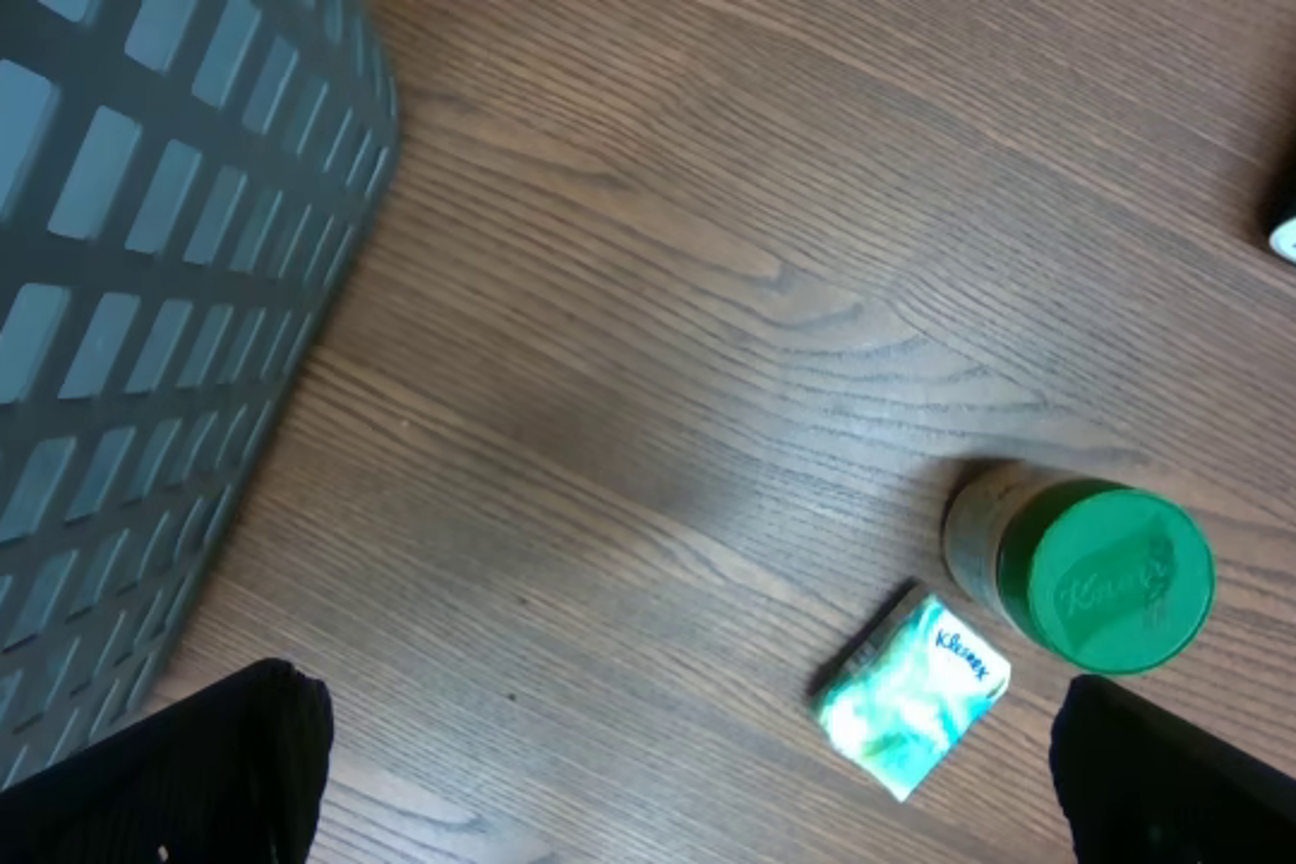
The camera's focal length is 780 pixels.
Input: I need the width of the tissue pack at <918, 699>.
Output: 2.9 inches
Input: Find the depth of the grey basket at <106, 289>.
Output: 6.6 inches
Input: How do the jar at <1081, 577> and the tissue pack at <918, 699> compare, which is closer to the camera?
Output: The jar
